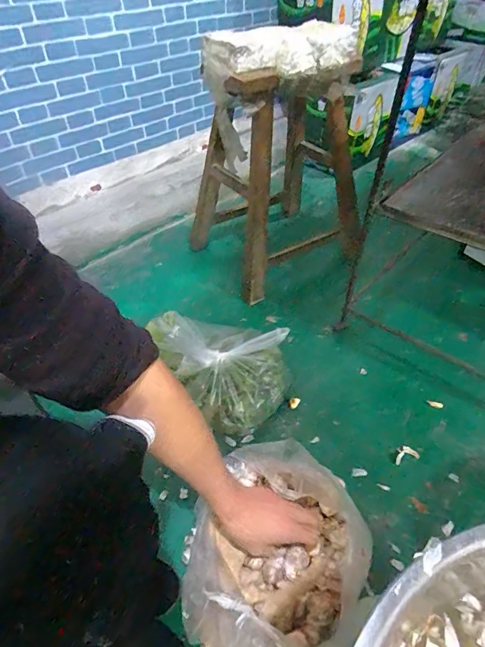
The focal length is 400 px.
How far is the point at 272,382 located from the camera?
703 millimetres

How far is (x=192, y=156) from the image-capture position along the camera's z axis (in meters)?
1.323

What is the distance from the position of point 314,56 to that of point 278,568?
2.804 ft

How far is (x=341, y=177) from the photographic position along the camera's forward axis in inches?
40.76

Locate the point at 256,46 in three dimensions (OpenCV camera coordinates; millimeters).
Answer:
(25, -501, 732)

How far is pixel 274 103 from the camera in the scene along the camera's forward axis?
75.4 cm

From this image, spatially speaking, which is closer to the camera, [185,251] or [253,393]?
[253,393]

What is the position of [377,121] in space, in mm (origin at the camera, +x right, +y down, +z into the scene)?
(451, -674, 1355)

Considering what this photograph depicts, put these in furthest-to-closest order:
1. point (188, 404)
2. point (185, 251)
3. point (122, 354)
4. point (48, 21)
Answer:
point (185, 251) > point (188, 404) > point (122, 354) > point (48, 21)

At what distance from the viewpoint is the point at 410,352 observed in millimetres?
803

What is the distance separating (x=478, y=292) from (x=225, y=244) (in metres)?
0.629

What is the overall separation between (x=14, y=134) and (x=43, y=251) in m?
0.092

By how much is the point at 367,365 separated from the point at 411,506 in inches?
10.90

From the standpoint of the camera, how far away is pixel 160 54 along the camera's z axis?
32.4cm

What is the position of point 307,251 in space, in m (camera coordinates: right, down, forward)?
(0.163, -0.179, 1.012)

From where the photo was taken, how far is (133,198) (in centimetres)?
118.0

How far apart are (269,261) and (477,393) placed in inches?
21.18

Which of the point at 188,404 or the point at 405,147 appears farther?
the point at 405,147

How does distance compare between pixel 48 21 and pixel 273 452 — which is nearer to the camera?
pixel 48 21

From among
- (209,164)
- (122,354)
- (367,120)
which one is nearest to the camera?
(122,354)

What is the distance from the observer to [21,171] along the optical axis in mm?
317

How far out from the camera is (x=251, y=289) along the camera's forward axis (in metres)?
0.996

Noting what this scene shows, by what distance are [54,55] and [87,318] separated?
0.617 ft
